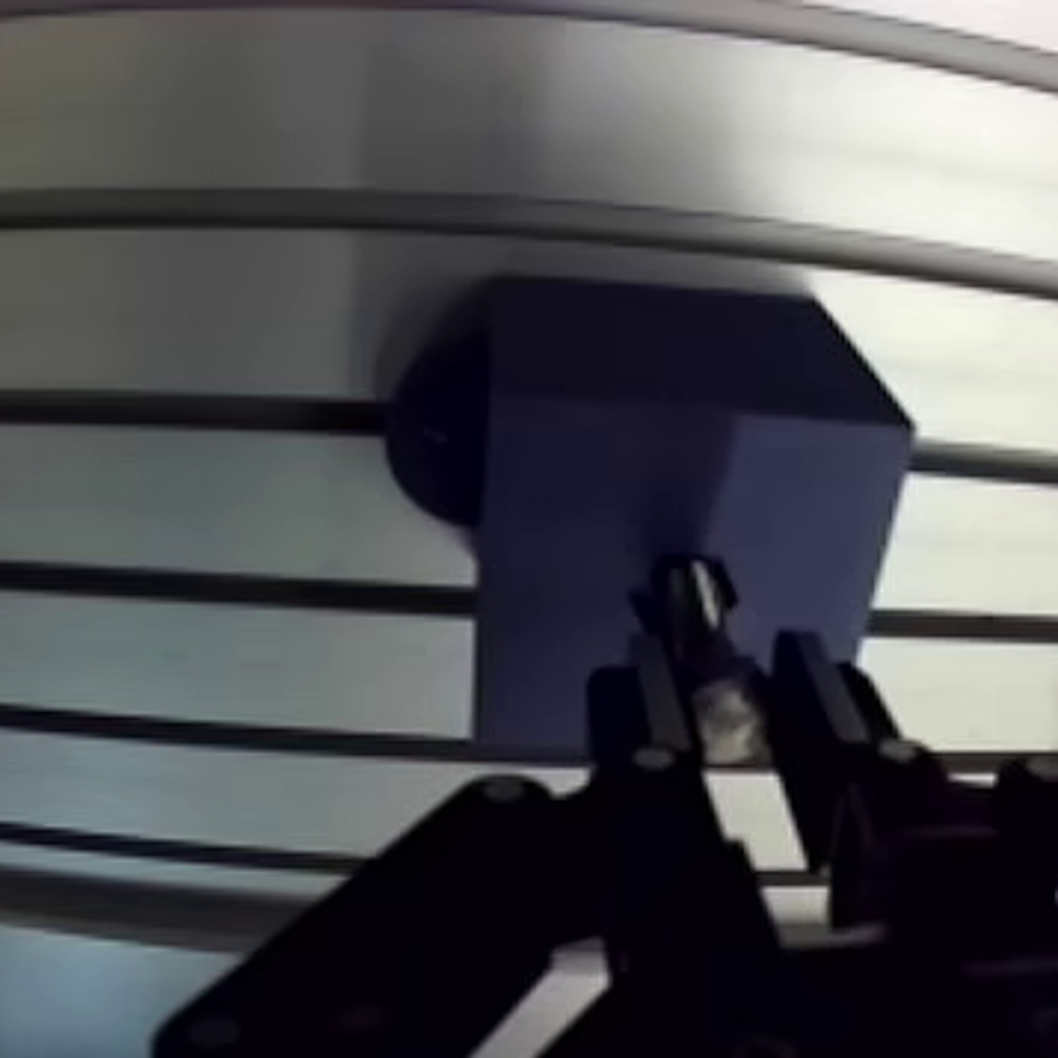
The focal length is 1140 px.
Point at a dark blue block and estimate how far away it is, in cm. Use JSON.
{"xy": [700, 428], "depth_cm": 18.9}
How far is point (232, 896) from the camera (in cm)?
35.1
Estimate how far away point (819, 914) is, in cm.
35.8
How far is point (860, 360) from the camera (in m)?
0.21
